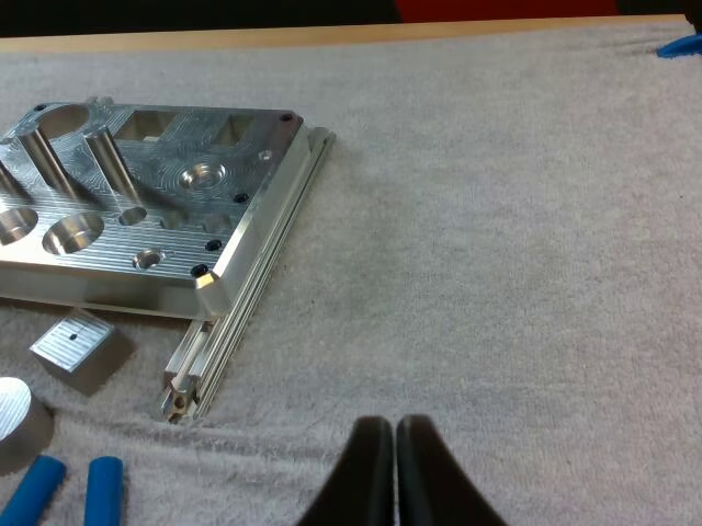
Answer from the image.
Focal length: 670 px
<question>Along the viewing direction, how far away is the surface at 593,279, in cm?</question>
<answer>43.0 centimetres</answer>
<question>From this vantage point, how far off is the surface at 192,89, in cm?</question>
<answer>67.4 centimetres</answer>
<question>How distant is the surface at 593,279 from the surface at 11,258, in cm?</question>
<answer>37.5 centimetres</answer>
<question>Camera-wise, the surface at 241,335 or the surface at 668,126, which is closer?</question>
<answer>The surface at 241,335</answer>
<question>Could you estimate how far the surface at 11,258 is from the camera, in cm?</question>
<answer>43.5 centimetres</answer>
